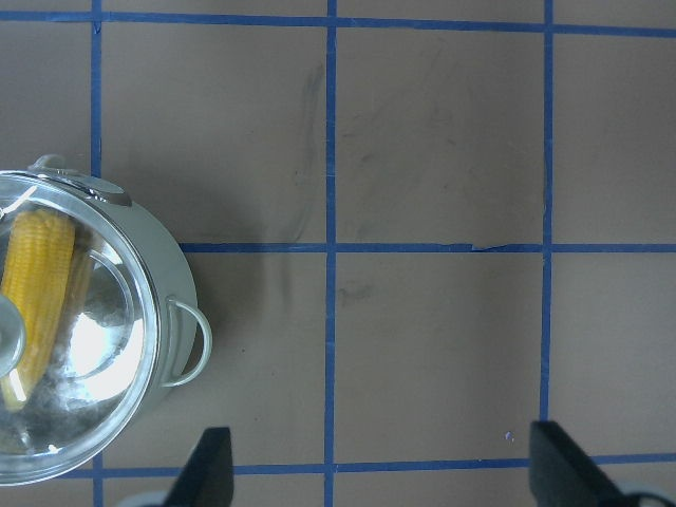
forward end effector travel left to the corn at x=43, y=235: 259 mm
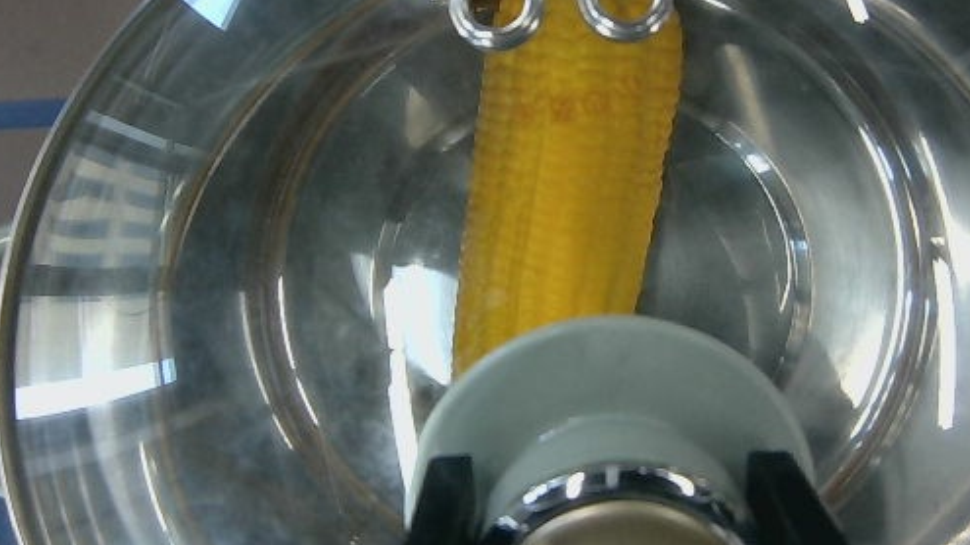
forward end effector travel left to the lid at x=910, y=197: 100 mm
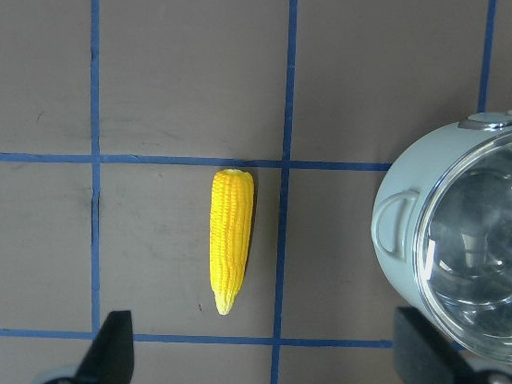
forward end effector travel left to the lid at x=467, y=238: 338 mm
